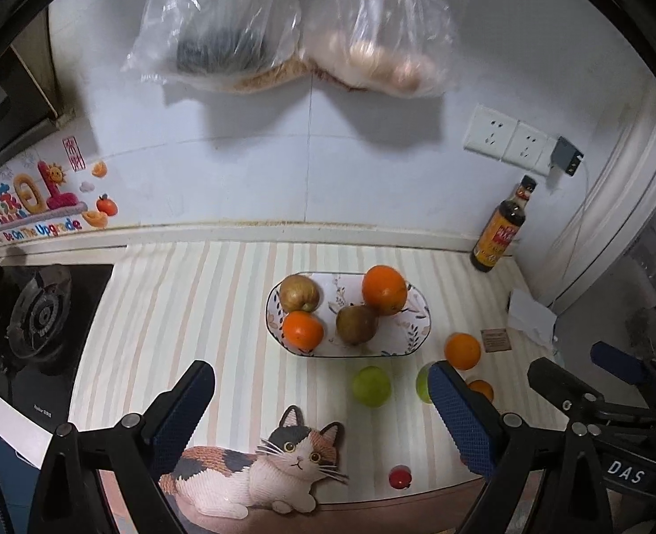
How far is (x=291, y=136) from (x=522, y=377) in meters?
0.60

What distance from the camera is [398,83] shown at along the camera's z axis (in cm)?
23.7

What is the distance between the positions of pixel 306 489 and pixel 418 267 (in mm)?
455

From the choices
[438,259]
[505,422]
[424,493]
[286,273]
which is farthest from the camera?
[438,259]

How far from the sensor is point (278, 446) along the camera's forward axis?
0.32m

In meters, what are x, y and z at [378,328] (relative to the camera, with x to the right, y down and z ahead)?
(0.085, 0.101, 0.442)

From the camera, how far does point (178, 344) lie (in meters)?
0.39

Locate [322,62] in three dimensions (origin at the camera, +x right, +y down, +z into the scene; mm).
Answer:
(-4, -236, 251)

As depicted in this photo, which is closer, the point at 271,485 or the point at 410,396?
the point at 271,485

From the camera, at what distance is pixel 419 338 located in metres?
0.42

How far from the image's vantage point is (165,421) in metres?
0.06

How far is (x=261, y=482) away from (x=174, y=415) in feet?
1.06

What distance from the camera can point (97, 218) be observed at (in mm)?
459

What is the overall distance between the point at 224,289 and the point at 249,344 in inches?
4.77

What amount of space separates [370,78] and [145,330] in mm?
506

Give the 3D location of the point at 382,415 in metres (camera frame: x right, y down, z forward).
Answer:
(0.083, 0.218, 0.357)

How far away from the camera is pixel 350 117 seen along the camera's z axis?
14.45 inches

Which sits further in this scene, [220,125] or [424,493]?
[220,125]

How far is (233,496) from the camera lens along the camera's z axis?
0.26 metres

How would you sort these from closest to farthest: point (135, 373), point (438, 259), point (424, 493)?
point (424, 493) → point (135, 373) → point (438, 259)

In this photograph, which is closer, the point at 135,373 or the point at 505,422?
the point at 505,422

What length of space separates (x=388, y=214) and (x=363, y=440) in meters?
0.41

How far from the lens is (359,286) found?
484 mm
